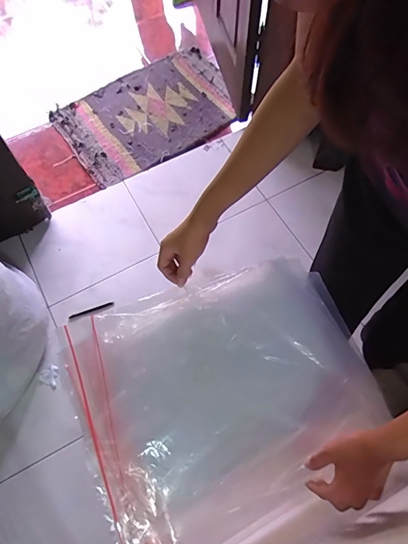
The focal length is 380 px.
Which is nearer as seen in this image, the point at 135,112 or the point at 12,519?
the point at 12,519

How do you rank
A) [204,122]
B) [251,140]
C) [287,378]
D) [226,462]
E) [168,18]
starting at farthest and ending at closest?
[168,18] → [204,122] → [287,378] → [226,462] → [251,140]

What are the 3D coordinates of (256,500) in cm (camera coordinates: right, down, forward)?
(6.5, 28.5, 47.1)

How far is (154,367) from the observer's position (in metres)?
0.527

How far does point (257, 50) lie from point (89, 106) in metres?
0.762

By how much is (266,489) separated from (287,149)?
413 millimetres

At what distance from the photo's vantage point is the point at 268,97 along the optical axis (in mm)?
411

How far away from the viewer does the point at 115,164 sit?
1.495m

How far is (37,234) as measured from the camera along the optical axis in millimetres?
1267

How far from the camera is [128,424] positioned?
0.490 meters

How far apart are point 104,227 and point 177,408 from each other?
2.927ft

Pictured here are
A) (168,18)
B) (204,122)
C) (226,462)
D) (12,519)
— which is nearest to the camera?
(226,462)

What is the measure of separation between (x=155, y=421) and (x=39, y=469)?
68.2cm

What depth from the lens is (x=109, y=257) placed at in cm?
123.0

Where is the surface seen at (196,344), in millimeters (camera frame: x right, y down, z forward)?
(-10, 104, 543)

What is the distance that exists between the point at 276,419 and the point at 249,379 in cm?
6.2

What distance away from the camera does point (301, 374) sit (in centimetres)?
53.9

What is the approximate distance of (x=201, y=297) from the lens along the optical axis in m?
0.570

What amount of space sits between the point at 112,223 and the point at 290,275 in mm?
827

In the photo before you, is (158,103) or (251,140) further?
(158,103)

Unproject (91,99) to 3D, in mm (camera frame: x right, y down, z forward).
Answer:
(-481, -733, 1651)

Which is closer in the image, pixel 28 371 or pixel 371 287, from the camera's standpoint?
pixel 371 287

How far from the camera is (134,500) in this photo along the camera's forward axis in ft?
1.526
